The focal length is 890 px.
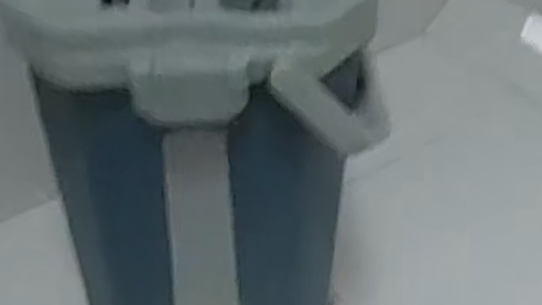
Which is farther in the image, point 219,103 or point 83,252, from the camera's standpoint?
point 83,252

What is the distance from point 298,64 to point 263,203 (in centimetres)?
16.9

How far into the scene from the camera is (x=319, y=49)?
0.630m

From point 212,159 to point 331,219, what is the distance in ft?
0.540

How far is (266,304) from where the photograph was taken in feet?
2.731

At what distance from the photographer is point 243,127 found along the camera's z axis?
2.269ft

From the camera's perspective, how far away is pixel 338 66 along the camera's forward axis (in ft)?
2.111

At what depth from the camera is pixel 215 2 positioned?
71.3cm

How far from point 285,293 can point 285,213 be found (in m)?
0.100

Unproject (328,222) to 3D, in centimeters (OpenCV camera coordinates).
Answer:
(5.3, 6.4, 81.6)

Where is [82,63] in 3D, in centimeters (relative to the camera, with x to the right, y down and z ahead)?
(-12.8, -6.0, 60.9)

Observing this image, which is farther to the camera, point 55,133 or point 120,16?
point 55,133

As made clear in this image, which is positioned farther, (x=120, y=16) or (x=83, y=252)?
(x=83, y=252)

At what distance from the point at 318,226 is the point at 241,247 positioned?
0.079m

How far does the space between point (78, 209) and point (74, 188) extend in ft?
0.084

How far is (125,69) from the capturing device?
0.609 meters

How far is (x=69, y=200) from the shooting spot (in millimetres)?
759

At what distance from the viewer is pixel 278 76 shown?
615 mm

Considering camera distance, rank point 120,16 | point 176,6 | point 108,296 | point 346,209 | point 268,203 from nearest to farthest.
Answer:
point 120,16 → point 176,6 → point 268,203 → point 108,296 → point 346,209

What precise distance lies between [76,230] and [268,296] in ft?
0.612

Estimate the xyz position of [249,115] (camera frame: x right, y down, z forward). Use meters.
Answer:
(-0.017, -0.028, 0.686)

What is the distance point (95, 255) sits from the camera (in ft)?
2.623

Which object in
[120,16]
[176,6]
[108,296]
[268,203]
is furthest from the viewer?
[108,296]
